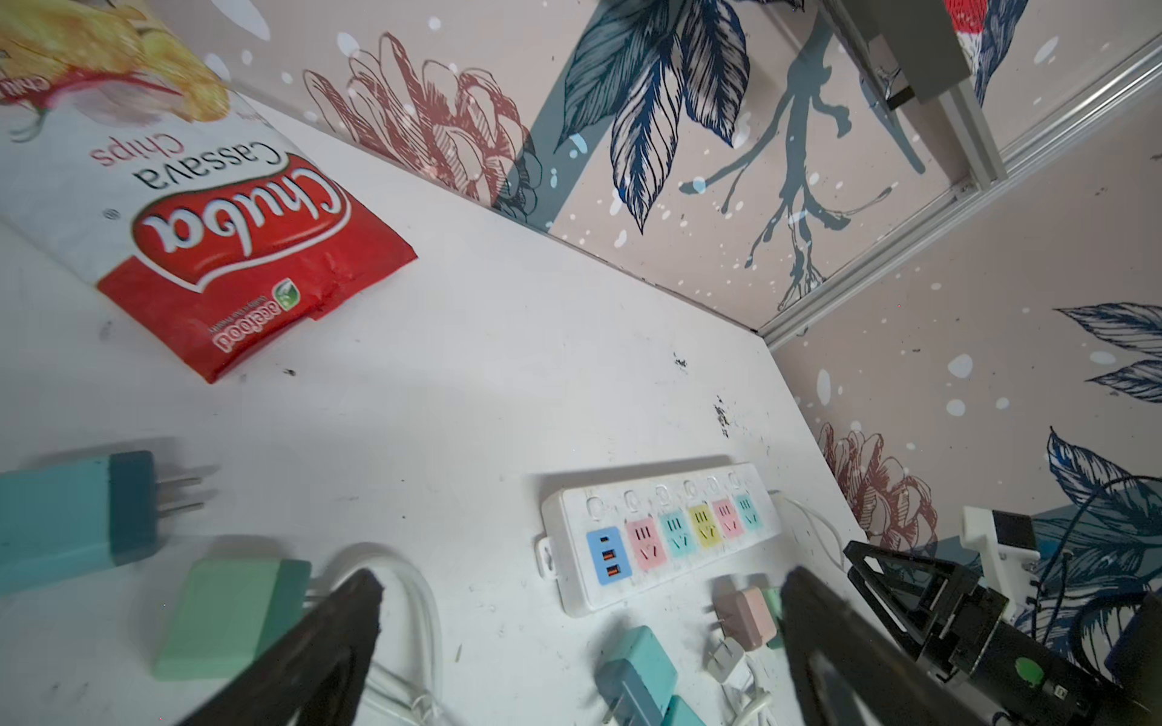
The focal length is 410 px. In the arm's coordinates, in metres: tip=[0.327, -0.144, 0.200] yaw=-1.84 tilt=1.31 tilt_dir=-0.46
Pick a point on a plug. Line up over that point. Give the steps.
Plug: pixel (94, 512)
Going straight down, the gripper lands at: (351, 696)
Error right in the picture ≈ -0.123 m
Error up in the picture ≈ 0.044 m
Picture right, in the arm's axes = (cos(yaw), sin(yaw)) = (cos(-1.84), sin(-1.84)) = (-0.266, -0.964)
Picture up, in the arm's axes = (-sin(yaw), cos(yaw)) = (0.964, -0.266)
Move = error right * picture right + error up * picture up = -0.123 * (-0.266, -0.964) + 0.044 * (0.964, -0.266) = (0.075, 0.107) m
Target = tip + move = (0.327, -0.144) + (0.075, 0.107) = (0.402, -0.037) m
Length of the move = sqrt(0.075^2 + 0.107^2) = 0.131 m
Already lined up (within 0.02 m)? 0.131 >= 0.02, so no
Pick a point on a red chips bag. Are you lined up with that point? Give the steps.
Red chips bag: pixel (155, 185)
Going straight down, the gripper lands at: (351, 696)
Error right in the picture ≈ -0.193 m
Error up in the picture ≈ 0.198 m
Picture right, in the arm's axes = (cos(yaw), sin(yaw)) = (cos(-1.84), sin(-1.84)) = (-0.266, -0.964)
Picture up, in the arm's axes = (-sin(yaw), cos(yaw)) = (0.964, -0.266)
Move = error right * picture right + error up * picture up = -0.193 * (-0.266, -0.964) + 0.198 * (0.964, -0.266) = (0.242, 0.133) m
Target = tip + move = (0.327, -0.144) + (0.242, 0.133) = (0.569, -0.011) m
Length of the move = sqrt(0.242^2 + 0.133^2) = 0.276 m
Lined up (within 0.02 m)? 0.276 >= 0.02, so no
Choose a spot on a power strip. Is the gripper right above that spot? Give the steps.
Power strip: pixel (635, 533)
Going straight down, the gripper lands at: (351, 696)
Error right in the picture ≈ 0.169 m
Error up in the picture ≈ 0.104 m
Picture right, in the arm's axes = (cos(yaw), sin(yaw)) = (cos(-1.84), sin(-1.84)) = (-0.266, -0.964)
Picture up, in the arm's axes = (-sin(yaw), cos(yaw)) = (0.964, -0.266)
Move = error right * picture right + error up * picture up = 0.169 * (-0.266, -0.964) + 0.104 * (0.964, -0.266) = (0.055, -0.191) m
Target = tip + move = (0.327, -0.144) + (0.055, -0.191) = (0.382, -0.335) m
Length of the move = sqrt(0.055^2 + (-0.191)^2) = 0.199 m
Lined up (within 0.02 m)? 0.199 >= 0.02, so no
